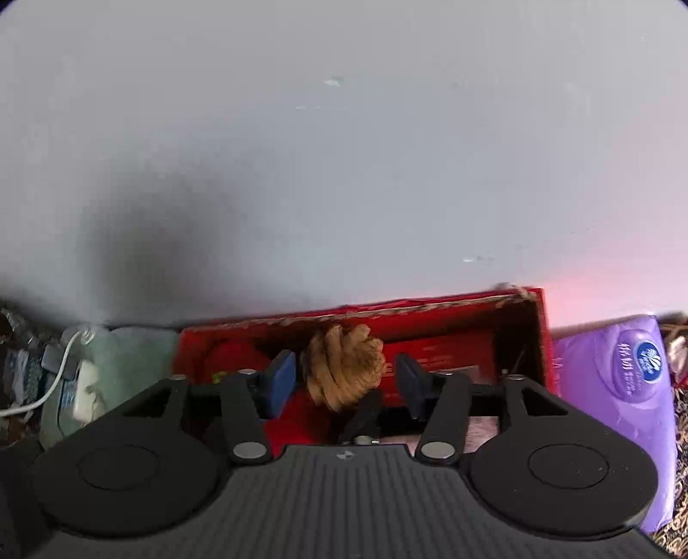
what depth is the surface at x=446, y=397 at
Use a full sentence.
The surface at x=446, y=397 appears at a camera distance of 7.8 cm.
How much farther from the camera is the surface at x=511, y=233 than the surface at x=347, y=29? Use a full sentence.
The difference in camera distance, the surface at x=511, y=233 minus the surface at x=347, y=29, is 5.4 cm.
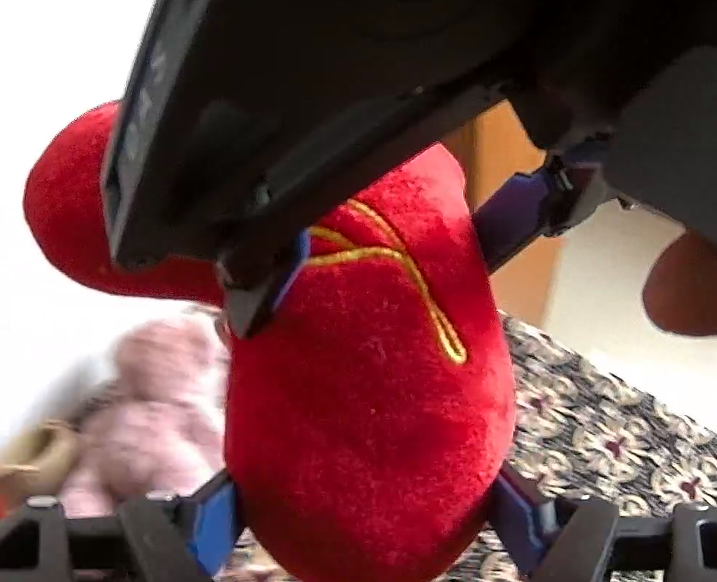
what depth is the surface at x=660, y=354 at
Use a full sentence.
The surface at x=660, y=354 appears at a camera distance of 111.0 cm.
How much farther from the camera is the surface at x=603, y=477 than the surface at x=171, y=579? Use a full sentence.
The difference in camera distance, the surface at x=603, y=477 minus the surface at x=171, y=579, is 17.9 cm.
